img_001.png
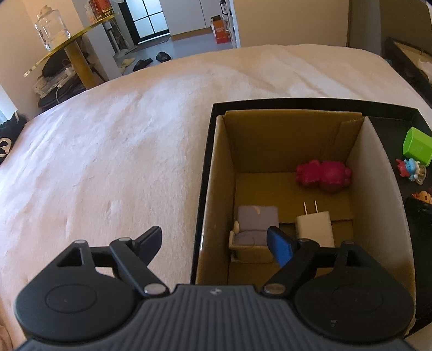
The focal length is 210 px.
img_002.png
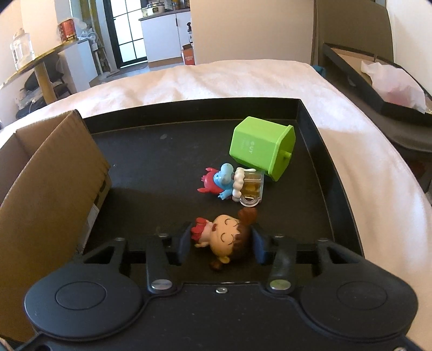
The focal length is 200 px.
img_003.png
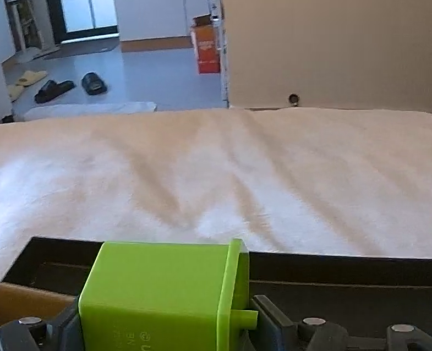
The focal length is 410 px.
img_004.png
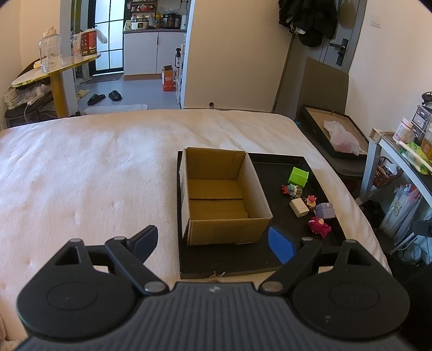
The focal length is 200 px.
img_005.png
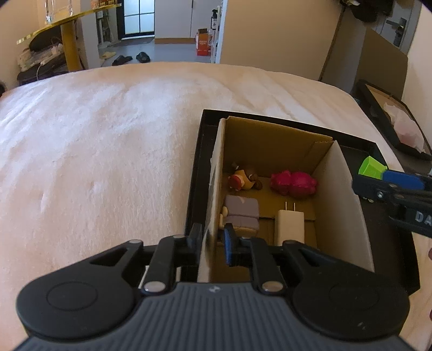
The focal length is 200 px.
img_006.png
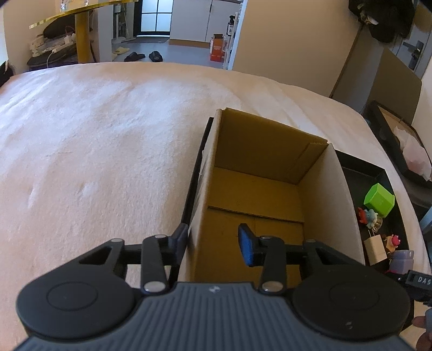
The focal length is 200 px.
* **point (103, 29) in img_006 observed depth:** 115.3 centimetres.
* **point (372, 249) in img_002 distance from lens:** 13.4 centimetres.
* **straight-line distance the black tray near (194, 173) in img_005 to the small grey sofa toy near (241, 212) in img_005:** 9.7 centimetres.
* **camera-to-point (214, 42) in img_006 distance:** 177.2 centimetres.
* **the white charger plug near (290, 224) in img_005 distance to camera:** 22.9 centimetres.
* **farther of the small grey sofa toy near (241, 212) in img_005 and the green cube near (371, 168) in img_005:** The green cube.
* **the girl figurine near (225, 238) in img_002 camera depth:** 12.0 centimetres.
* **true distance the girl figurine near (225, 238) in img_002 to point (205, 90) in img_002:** 35.1 centimetres.
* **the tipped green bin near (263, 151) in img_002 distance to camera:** 17.6 centimetres.
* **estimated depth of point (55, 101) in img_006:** 38.9 centimetres.
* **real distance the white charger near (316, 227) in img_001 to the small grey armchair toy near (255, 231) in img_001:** 6.5 centimetres.
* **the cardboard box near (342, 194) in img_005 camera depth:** 20.3 centimetres.
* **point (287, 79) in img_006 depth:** 144.8 centimetres.
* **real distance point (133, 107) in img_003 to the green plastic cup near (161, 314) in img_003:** 189.2 centimetres.
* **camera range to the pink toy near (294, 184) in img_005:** 25.4 centimetres.
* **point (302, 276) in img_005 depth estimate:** 6.4 centimetres.
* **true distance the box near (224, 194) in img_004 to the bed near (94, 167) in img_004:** 38.8 centimetres.
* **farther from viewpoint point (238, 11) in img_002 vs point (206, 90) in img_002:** Point (238, 11) in img_002.
